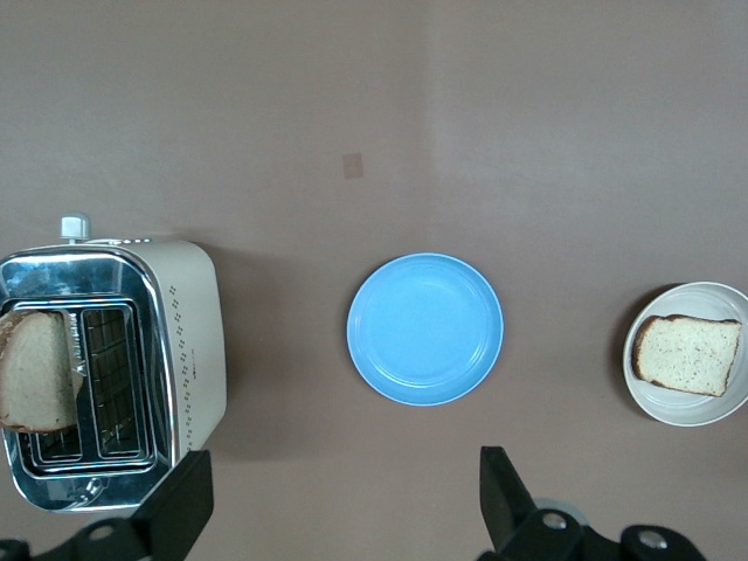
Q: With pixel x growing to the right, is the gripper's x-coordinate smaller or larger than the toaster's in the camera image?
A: Larger.
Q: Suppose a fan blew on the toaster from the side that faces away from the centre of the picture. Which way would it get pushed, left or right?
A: Right.
